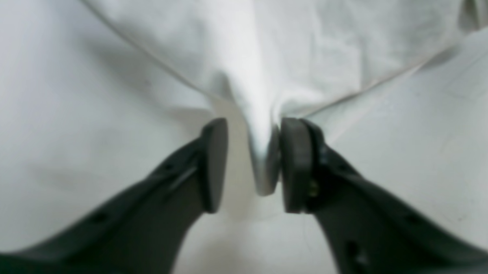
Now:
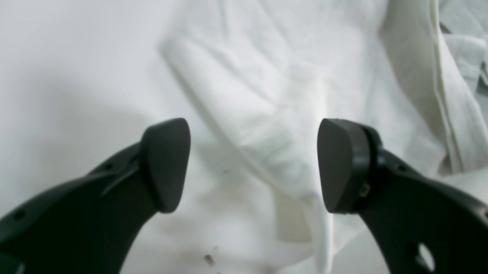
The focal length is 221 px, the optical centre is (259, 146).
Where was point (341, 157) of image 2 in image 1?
on the gripper
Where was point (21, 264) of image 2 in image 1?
on the gripper
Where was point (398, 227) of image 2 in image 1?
on the gripper
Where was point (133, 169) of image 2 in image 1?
on the gripper
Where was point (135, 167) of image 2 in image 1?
on the gripper
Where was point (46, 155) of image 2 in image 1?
out of view
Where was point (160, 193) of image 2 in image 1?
on the gripper
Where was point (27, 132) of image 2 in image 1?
out of view
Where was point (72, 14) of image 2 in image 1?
out of view
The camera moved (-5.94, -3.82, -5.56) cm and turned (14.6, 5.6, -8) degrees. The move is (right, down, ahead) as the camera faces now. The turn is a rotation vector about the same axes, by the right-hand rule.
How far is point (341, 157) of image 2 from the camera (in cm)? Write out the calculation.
Same point in image 1: it moves with the camera, so can't triangulate
Depth by eye ≈ 8.3 cm
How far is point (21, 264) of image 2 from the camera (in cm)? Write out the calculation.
Same point in image 1: it moves with the camera, so can't triangulate
Depth by eye ≈ 4.5 cm
